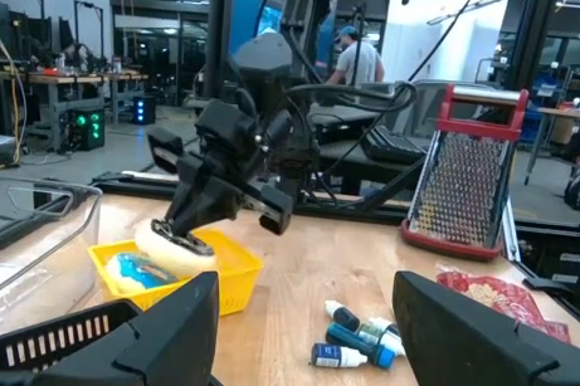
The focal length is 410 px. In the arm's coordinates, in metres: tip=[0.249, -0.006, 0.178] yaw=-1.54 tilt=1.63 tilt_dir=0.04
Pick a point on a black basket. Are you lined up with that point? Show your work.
Black basket: at (30, 348)
Going straight down, the gripper lands: below the picture
Offset right in the picture ≈ -0.170 m
Offset up in the picture ≈ 0.150 m
Picture right, in the arm's axes = (cos(yaw), sin(yaw)) = (cos(-1.54), sin(-1.54)) = (0.031, -1.000)
Picture up, in the arm's axes = (-sin(yaw), cos(yaw)) = (1.000, 0.031)
Move = offset right × picture right + offset up × picture up = -0.170 × (0.031, -1.000) + 0.150 × (1.000, 0.031) = (0.145, 0.175) m
New position = tip + move = (0.249, -0.006) + (0.145, 0.175) = (0.394, 0.169) m
Length of the move = √(0.145² + 0.175²) = 0.227 m
Lined up (within 0.02 m)? 0.227 ≥ 0.02, so no
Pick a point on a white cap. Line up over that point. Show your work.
White cap: at (332, 304)
Going straight down, the gripper lands: below the picture
Offset right in the picture ≈ 0.073 m
Offset up in the picture ≈ 0.299 m
Picture right, in the arm's axes = (cos(yaw), sin(yaw)) = (cos(-1.54), sin(-1.54)) = (0.031, -1.000)
Picture up, in the arm's axes = (-sin(yaw), cos(yaw)) = (1.000, 0.031)
Move = offset right × picture right + offset up × picture up = 0.073 × (0.031, -1.000) + 0.299 × (1.000, 0.031) = (0.301, -0.064) m
New position = tip + move = (0.249, -0.006) + (0.301, -0.064) = (0.550, -0.070) m
Length of the move = √(0.301² + (-0.064)²) = 0.308 m
Lined up already (within 0.02 m)? 0.308 ≥ 0.02, so no
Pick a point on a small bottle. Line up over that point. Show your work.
Small bottle: at (332, 356)
Going straight down, the gripper lands: below the picture
Offset right in the picture ≈ 0.060 m
Offset up in the picture ≈ 0.208 m
Picture right, in the arm's axes = (cos(yaw), sin(yaw)) = (cos(-1.54), sin(-1.54)) = (0.031, -1.000)
Picture up, in the arm's axes = (-sin(yaw), cos(yaw)) = (1.000, 0.031)
Move = offset right × picture right + offset up × picture up = 0.060 × (0.031, -1.000) + 0.208 × (1.000, 0.031) = (0.210, -0.054) m
New position = tip + move = (0.249, -0.006) + (0.210, -0.054) = (0.459, -0.060) m
Length of the move = √(0.210² + (-0.054)²) = 0.217 m
Lined up already (within 0.02 m)? 0.217 ≥ 0.02, so no
